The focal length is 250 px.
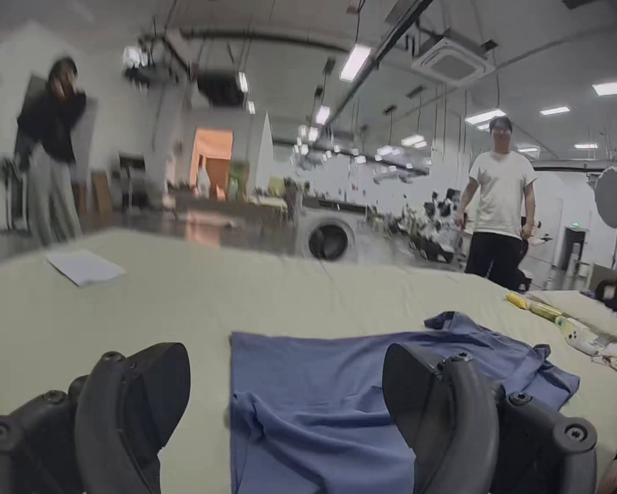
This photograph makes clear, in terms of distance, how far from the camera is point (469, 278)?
1153 millimetres

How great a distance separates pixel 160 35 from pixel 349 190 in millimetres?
7154

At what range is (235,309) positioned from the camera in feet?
1.666

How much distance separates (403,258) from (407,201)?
441.9 centimetres

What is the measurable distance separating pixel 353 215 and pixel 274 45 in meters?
6.787

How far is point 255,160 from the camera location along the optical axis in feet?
20.966

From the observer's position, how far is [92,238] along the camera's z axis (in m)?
0.685

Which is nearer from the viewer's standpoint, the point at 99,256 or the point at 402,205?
the point at 99,256

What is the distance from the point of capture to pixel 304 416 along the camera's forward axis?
26.1 centimetres

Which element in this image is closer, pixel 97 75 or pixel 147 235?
pixel 147 235

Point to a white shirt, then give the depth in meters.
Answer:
(500, 208), 1.462 meters

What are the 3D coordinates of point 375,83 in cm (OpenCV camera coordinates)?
(248.2, -567.2, 712.7)

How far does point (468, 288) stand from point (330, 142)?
818.9 cm

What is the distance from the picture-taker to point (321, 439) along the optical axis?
0.221 m

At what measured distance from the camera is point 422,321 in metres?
0.598

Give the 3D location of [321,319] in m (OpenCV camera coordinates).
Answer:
(0.030, 0.164, 0.542)

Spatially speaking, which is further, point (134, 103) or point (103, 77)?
point (134, 103)

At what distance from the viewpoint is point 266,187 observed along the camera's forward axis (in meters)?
7.413
